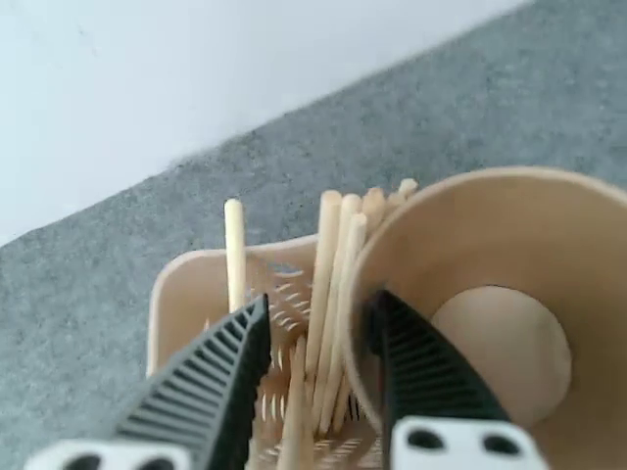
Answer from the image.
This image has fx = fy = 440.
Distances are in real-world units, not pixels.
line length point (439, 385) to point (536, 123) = 0.235 meters
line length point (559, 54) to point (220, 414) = 0.300 meters
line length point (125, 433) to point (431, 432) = 0.053 meters
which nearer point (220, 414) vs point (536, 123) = point (220, 414)
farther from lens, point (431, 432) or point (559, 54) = point (559, 54)
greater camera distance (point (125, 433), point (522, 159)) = point (522, 159)
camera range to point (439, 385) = 0.088 meters
